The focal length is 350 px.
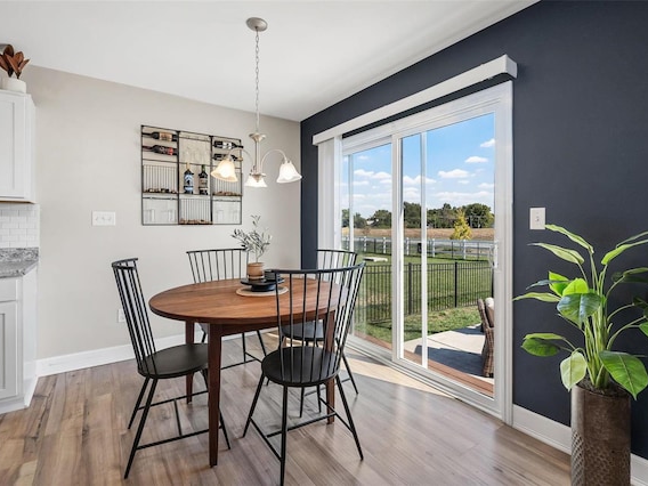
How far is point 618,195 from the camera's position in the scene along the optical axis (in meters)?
1.75

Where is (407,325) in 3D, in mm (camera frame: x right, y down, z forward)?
(734, 726, 3055)

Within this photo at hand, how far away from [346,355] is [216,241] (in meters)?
1.79

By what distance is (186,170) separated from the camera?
347 cm

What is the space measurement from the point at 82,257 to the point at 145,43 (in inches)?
72.8

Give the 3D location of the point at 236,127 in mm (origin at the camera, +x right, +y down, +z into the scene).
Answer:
(-964, -1276, 3791)

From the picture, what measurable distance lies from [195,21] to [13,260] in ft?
7.63

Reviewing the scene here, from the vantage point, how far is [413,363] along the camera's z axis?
293 centimetres

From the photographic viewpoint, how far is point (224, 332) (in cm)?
176

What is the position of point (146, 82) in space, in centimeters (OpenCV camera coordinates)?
(-163, -147, 313)

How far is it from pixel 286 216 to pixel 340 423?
8.47ft

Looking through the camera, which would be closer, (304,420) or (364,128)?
(304,420)

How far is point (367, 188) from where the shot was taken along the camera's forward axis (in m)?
3.47

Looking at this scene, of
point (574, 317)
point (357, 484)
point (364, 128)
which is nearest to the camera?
point (574, 317)

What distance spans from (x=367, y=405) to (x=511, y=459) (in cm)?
88

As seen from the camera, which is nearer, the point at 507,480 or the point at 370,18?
the point at 507,480

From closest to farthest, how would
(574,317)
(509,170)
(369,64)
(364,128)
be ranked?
(574,317) → (509,170) → (369,64) → (364,128)

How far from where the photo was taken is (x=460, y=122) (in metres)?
2.54

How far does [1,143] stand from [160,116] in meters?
1.28

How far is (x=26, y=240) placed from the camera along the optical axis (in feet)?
9.02

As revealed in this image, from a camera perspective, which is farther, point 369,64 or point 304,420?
point 369,64

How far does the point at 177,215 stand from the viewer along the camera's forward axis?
345cm

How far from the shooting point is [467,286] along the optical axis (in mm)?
2697
